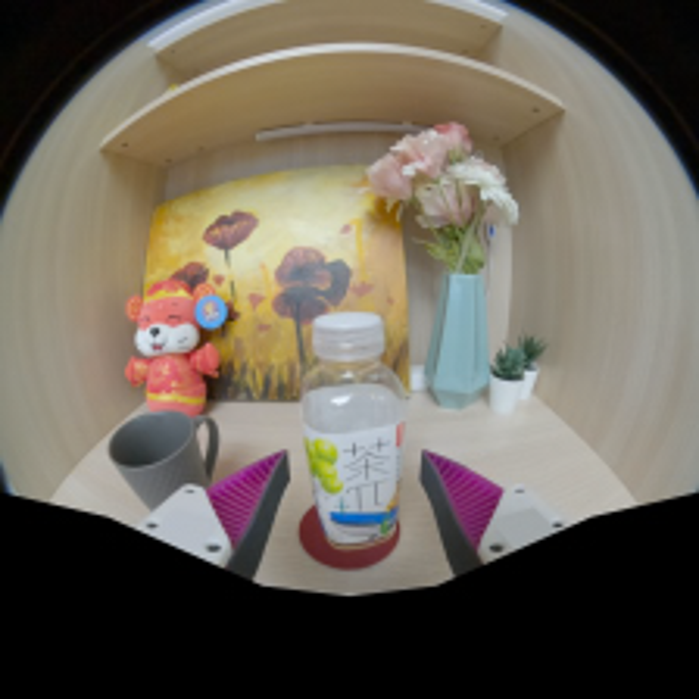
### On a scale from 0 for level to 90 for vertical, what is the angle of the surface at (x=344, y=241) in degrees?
about 78 degrees

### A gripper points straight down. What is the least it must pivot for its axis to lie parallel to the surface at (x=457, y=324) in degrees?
about 5 degrees

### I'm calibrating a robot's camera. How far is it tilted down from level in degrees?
about 17 degrees

